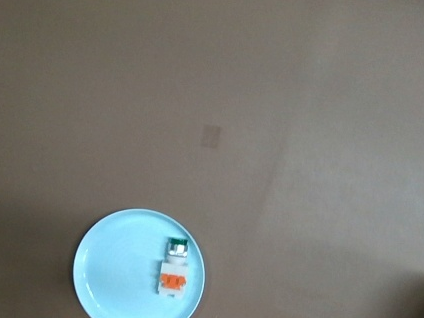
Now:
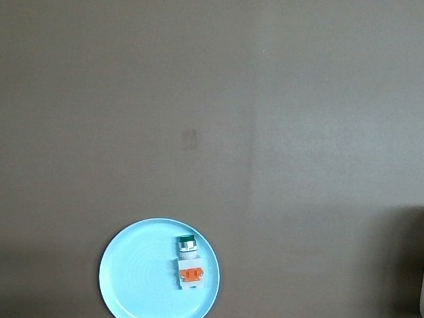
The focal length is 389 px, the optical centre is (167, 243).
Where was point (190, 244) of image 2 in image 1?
[180, 249]
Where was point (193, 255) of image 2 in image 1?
[180, 261]
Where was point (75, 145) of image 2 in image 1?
[89, 110]
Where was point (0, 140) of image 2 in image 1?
[13, 84]
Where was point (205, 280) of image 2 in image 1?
[186, 292]
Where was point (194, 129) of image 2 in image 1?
[219, 126]
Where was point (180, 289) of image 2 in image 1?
[157, 293]
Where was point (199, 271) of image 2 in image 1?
[181, 280]
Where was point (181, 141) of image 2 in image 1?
[202, 136]
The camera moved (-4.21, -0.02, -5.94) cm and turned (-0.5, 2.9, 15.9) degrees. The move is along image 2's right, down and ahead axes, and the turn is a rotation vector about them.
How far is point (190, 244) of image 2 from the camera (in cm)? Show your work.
Match in image 1: (180, 249)
Lens distortion: small
Without the rotation = (180, 249) rotated by (0.5, -2.9, -15.9) degrees = (161, 245)
Disparity in x = 161 − 190 = -29 px
Pixels from centre = 161 − 167 = -6 px
Depth = (focal length × move right − pixels from centre × move ahead) ÷ disparity = (389 × (-4.21) − (-6) × (-5.94)) ÷ (-29) = (-1637.69 − 35.64) ÷ (-29) = -1673.33 ÷ (-29) = 57.7 cm
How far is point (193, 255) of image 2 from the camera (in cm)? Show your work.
Match in image 1: (180, 261)
Lens distortion: small
Without the rotation = (180, 261) rotated by (0.5, -2.9, -15.9) degrees = (165, 256)
Disparity in x = 165 − 193 = -28 px
Pixels from centre = 165 − 167 = -2 px
Depth = (focal length × move right − pixels from centre × move ahead) ÷ disparity = (389 × (-4.21) − (-2) × (-5.94)) ÷ (-28) = (-1637.69 − 11.88) ÷ (-28) = -1649.57 ÷ (-28) = 58.9 cm
